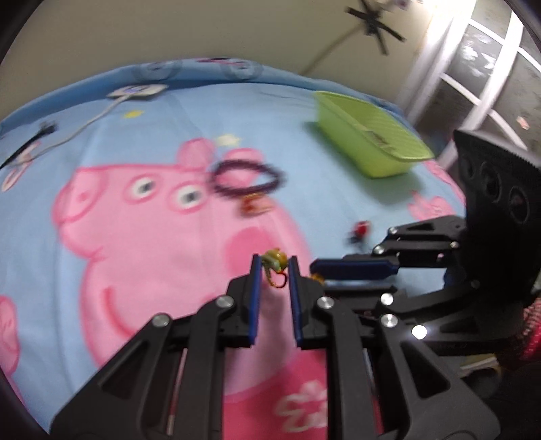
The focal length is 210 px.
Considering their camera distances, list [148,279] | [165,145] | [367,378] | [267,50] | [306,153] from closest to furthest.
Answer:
1. [367,378]
2. [148,279]
3. [165,145]
4. [306,153]
5. [267,50]

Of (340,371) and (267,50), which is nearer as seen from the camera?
(340,371)

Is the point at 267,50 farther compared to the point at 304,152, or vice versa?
the point at 267,50

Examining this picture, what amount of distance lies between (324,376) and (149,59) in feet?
1.549

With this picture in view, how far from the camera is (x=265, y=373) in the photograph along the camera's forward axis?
9.8 cm

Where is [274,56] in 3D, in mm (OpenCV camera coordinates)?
(1, -321, 334)

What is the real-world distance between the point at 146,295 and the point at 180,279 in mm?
26

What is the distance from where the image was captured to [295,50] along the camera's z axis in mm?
336

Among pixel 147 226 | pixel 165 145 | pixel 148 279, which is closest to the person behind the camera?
pixel 148 279

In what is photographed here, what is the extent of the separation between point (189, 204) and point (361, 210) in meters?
0.166

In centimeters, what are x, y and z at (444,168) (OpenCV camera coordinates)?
(50.9, -14.1, 45.6)

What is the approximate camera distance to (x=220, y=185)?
17.5cm

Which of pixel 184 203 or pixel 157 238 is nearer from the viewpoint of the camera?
pixel 157 238

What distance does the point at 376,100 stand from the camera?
18.59 inches

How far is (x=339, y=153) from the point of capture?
266mm

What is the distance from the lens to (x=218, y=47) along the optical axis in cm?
28.0

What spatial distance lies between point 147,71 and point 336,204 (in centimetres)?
36.2

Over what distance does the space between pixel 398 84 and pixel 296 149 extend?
56.7cm

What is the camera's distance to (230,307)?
0.246 feet

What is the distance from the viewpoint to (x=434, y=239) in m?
0.121

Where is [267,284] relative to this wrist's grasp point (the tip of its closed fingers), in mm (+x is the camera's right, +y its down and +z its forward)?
(-3, 11, 4)

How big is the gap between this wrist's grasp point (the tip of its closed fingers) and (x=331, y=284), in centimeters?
4.8

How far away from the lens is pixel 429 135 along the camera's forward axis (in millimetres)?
521

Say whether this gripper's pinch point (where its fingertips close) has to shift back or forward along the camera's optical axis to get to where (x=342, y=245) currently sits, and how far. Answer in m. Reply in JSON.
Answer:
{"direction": "forward", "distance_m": 0.040}

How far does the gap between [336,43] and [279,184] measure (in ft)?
1.354

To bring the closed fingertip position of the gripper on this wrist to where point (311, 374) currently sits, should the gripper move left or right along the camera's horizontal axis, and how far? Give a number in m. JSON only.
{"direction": "right", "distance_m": 0.024}

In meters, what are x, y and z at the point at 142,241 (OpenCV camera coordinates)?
(-0.093, 0.019, 0.126)
